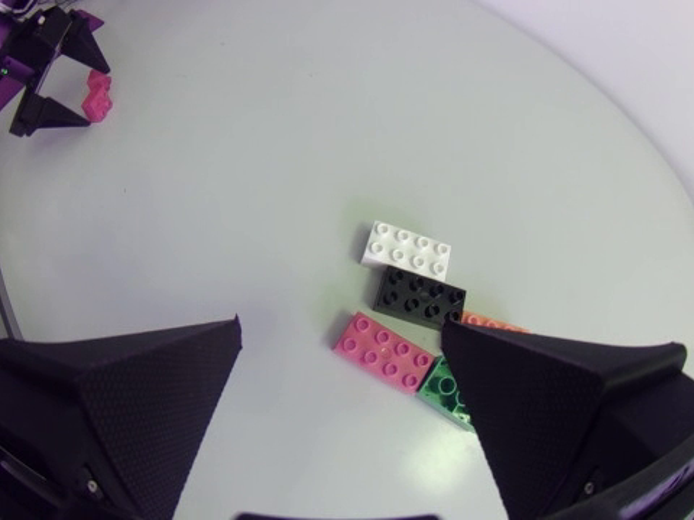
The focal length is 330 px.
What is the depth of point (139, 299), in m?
0.222
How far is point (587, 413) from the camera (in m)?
0.042
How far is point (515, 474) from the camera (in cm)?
6.1
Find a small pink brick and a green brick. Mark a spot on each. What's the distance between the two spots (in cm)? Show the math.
Small pink brick: pixel (373, 347), depth ≈ 20.9 cm
Green brick: pixel (437, 392), depth ≈ 20.2 cm
Offset across the image ≈ 5.5 cm
Depth offset = 20.9 − 20.2 = 0.7 cm
Total distance = √(offset across the image² + depth offset²) = √(5.5² + 0.7²) = 5.5 cm
